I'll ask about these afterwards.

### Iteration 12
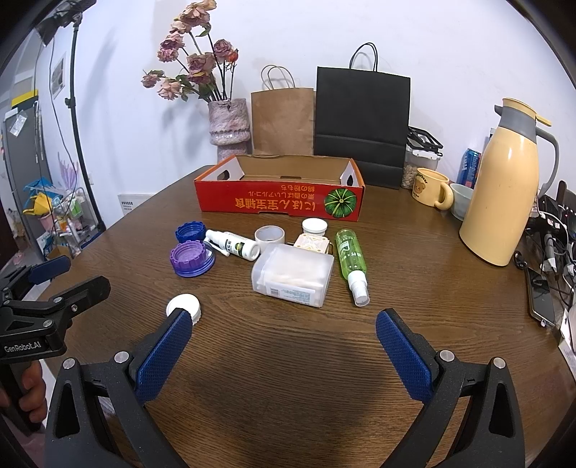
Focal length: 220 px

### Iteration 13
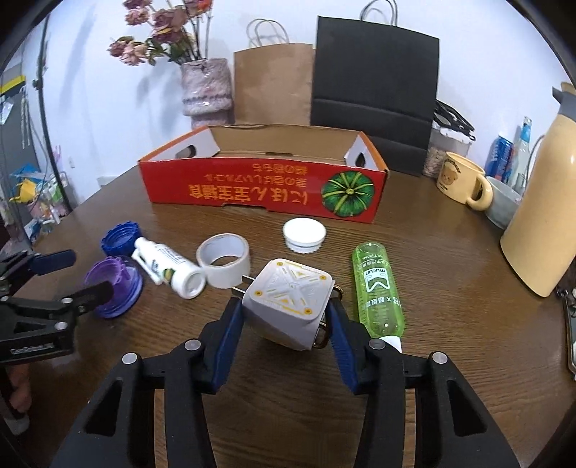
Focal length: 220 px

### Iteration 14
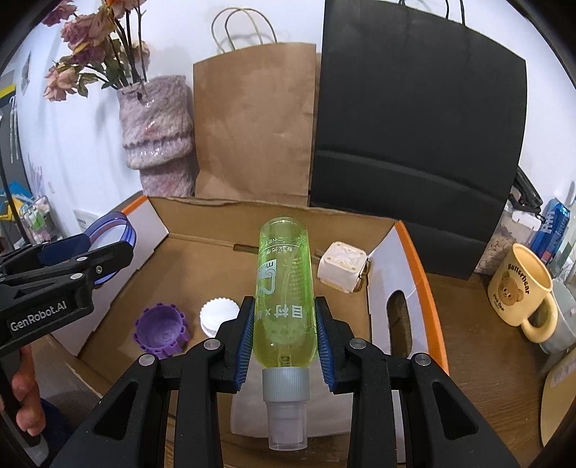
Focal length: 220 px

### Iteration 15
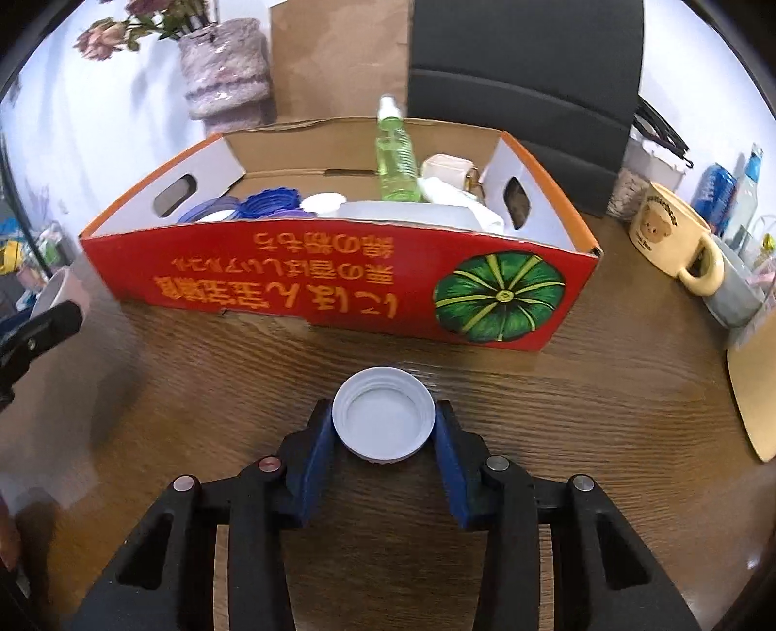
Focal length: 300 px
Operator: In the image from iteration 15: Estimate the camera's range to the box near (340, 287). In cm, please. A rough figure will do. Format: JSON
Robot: {"answer_cm": 13}
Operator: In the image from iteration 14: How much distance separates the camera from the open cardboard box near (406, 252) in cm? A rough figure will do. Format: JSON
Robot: {"answer_cm": 18}
